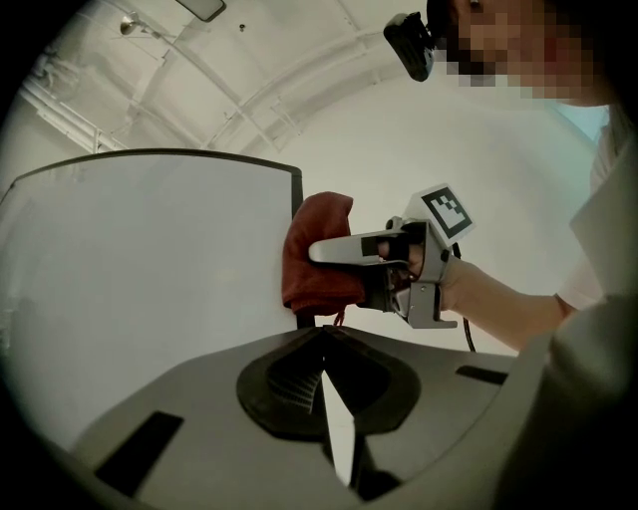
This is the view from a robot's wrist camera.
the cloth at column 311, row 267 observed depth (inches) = 6.2
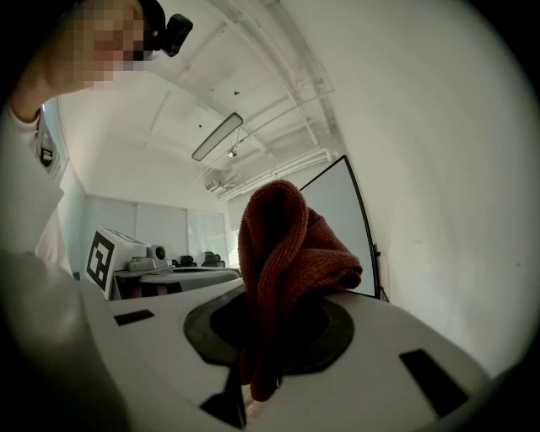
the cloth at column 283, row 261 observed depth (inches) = 2.8
